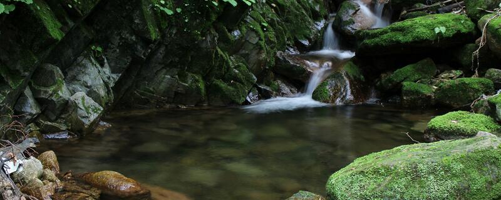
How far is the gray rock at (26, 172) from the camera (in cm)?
415.6
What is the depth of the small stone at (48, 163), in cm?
493.0
